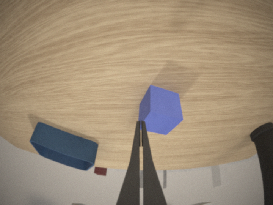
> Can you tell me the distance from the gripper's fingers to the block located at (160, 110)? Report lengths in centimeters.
about 4.3 centimeters
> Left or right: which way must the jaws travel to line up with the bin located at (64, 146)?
left
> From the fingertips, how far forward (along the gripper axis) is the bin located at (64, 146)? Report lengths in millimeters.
about 44 millimeters
